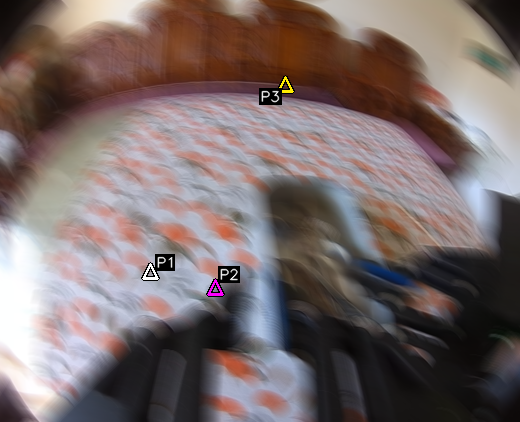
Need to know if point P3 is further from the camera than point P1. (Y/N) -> Y.
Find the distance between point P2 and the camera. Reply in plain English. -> About 214 mm.
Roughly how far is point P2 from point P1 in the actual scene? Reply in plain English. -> Around 85 mm.
